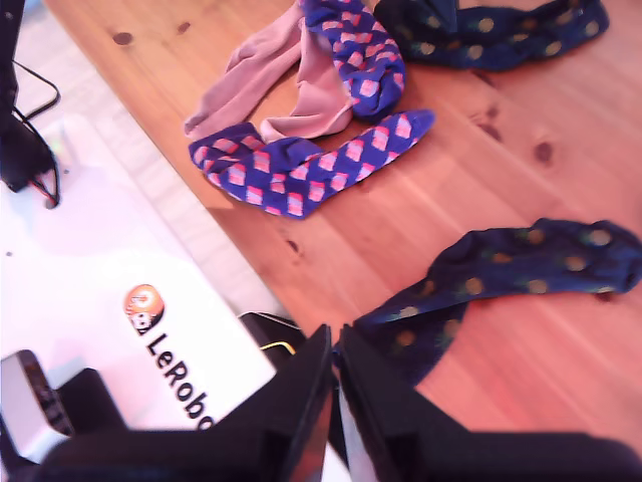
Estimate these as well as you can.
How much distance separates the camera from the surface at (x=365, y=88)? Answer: I'd estimate 18.3 in.
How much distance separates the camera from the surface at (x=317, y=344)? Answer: I'd estimate 4.5 in.
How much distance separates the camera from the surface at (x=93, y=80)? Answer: I'd estimate 23.0 in.
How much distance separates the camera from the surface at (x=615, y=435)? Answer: I'd estimate 13.8 in.
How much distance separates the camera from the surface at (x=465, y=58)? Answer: I'd estimate 19.5 in.
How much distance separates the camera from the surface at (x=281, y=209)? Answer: I'd estimate 17.8 in.
